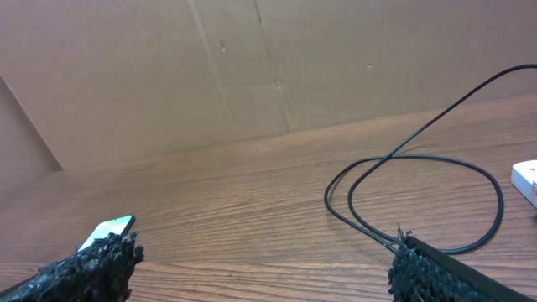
distance left right from fingers to the white adapter at (524, 169)? Reply in plain English. Probably 28.4cm right.
What forward advance puts the fingertips level with the white adapter at (524, 169)? Reply in plain English. 19.2cm or so.
